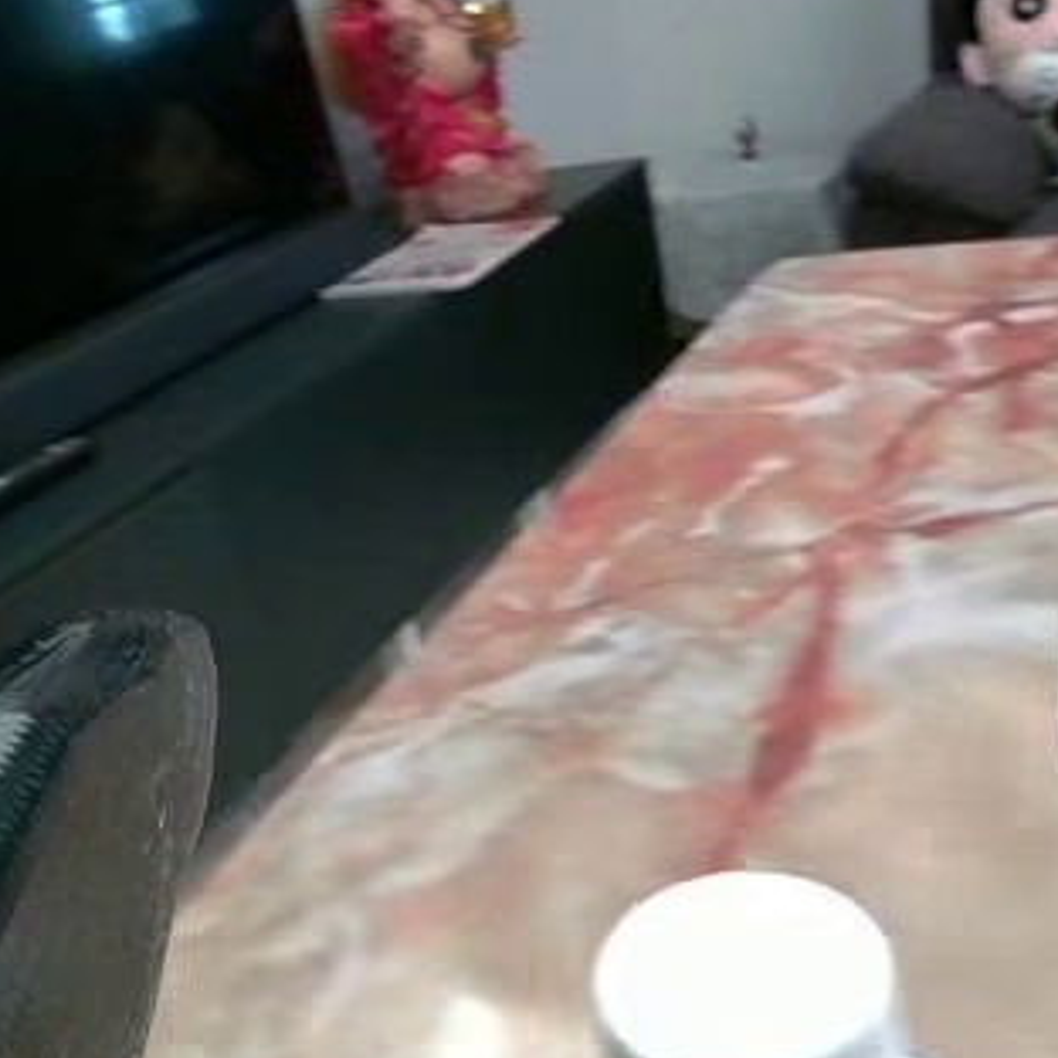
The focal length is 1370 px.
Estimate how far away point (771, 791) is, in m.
0.372
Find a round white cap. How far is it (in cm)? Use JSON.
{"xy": [744, 981], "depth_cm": 13.1}
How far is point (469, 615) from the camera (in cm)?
50.1
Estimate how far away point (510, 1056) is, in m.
0.309
